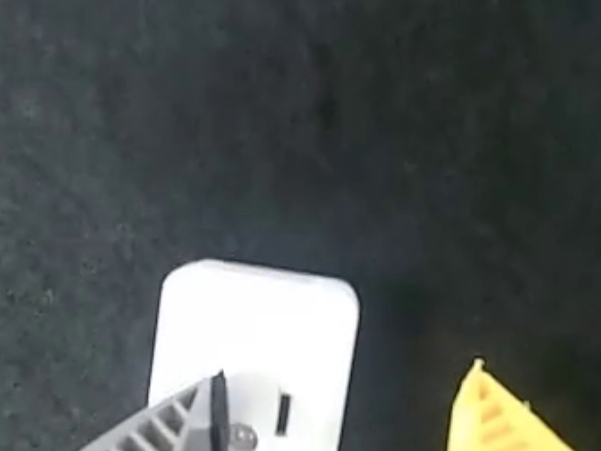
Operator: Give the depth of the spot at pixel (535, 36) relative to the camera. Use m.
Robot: From the lens, the spot at pixel (535, 36) is about 0.138 meters away.
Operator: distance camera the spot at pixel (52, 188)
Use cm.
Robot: In this image, the depth of the spot at pixel (52, 188) is roughly 14.2 centimeters.
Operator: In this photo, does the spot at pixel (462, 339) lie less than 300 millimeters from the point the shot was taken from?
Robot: yes
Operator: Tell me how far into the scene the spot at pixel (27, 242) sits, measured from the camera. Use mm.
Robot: The spot at pixel (27, 242) sits 142 millimeters from the camera.
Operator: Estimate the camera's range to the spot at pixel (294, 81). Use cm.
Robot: The spot at pixel (294, 81) has a depth from the camera of 14.0 centimeters.
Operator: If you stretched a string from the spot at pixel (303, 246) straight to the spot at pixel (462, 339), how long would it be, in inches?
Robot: distance from the spot at pixel (303, 246) to the spot at pixel (462, 339) is roughly 1.2 inches
